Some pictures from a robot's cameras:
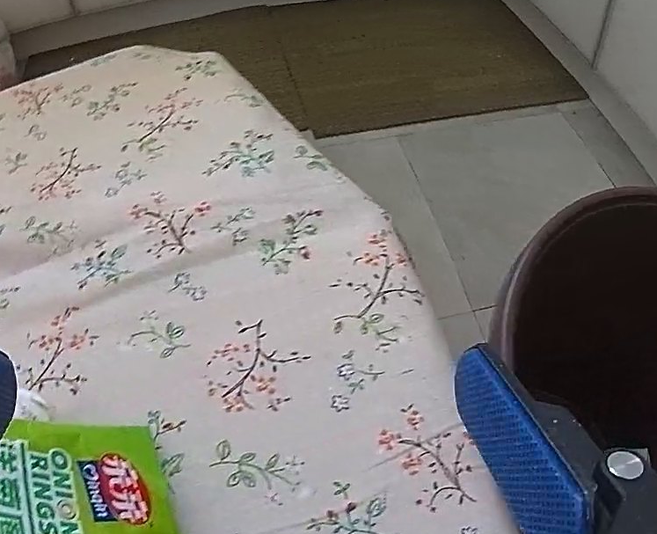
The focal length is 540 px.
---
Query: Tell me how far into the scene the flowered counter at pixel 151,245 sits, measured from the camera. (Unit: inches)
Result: around 12.9 in
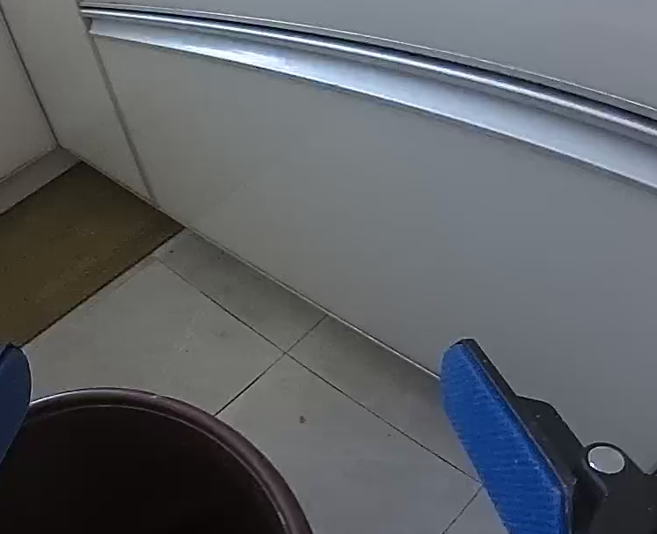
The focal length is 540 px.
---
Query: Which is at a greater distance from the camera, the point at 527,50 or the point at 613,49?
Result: the point at 527,50
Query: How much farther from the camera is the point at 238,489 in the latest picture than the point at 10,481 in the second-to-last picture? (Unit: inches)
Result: 5.8 in
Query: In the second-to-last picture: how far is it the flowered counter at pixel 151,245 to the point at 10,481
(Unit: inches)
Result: around 7.2 in
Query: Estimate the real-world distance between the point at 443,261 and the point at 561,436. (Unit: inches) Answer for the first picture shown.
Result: around 22.5 in
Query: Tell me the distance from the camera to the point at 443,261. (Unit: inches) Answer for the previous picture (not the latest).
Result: around 25.4 in
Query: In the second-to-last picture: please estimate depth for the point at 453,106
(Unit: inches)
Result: around 31.6 in
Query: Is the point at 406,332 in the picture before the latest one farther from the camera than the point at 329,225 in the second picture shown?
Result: no
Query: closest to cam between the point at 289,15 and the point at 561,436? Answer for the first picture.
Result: the point at 561,436
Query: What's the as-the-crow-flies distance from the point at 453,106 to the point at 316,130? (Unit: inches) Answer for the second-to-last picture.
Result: around 8.8 in
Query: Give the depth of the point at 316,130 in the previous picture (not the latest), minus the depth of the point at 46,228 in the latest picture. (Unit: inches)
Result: -6.1 in
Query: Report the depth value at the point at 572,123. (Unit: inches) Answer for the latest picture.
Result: around 10.4 in
